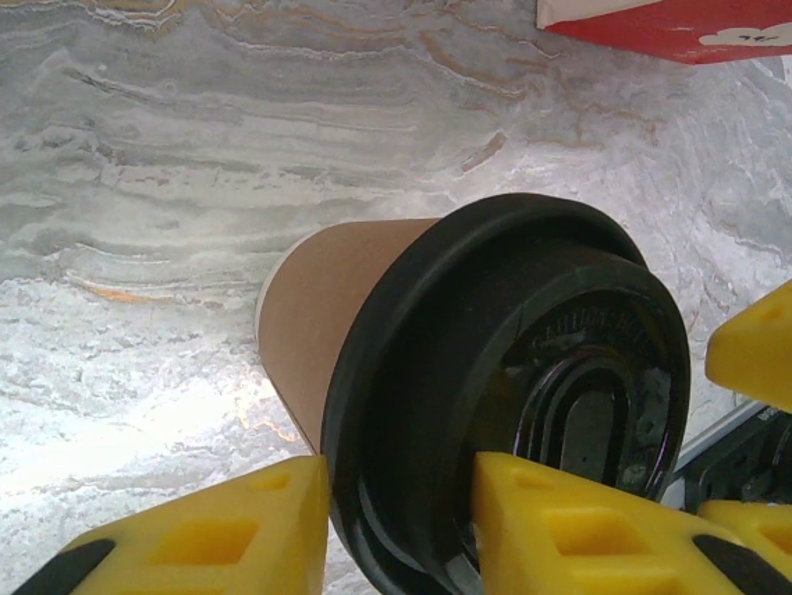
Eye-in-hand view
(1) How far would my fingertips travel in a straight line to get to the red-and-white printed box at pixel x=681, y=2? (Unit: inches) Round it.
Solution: 7
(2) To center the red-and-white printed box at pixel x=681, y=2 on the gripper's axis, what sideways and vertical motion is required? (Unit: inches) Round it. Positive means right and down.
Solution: (3, -3)
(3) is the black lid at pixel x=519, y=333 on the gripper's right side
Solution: Yes.
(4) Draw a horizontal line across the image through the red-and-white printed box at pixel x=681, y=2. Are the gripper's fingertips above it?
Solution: No.
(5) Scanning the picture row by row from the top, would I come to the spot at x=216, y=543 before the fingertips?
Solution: No.
